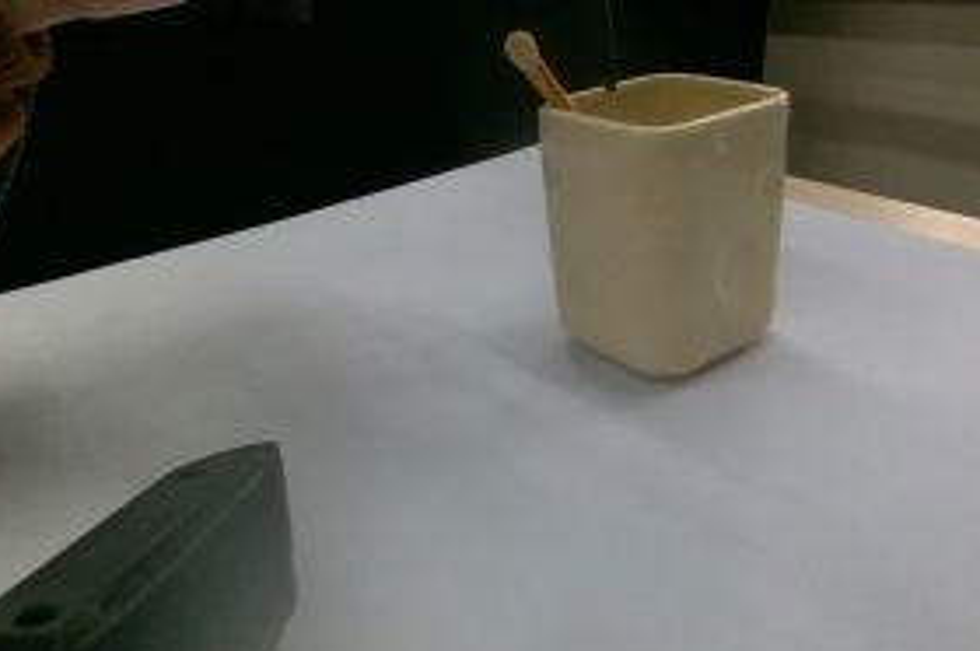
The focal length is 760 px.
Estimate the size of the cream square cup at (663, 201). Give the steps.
Real span ~ 13.9 cm
Edges: (663, 75), (663, 376)
Span in the image = 376 - 75 = 301 px
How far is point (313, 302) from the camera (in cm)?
43.4
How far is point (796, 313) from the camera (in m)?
0.378
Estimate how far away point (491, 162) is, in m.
0.641
